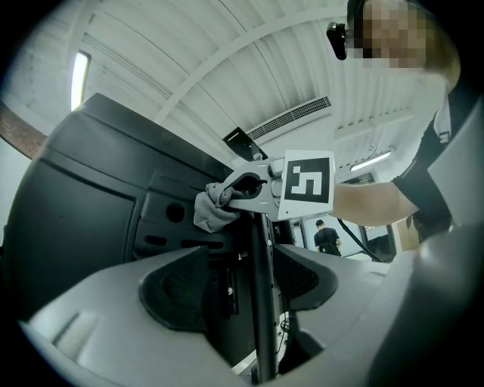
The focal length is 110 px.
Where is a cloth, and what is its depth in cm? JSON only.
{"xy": [211, 212], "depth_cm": 18.4}
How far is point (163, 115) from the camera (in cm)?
113.4
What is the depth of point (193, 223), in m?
0.174
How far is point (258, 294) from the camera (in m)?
0.177
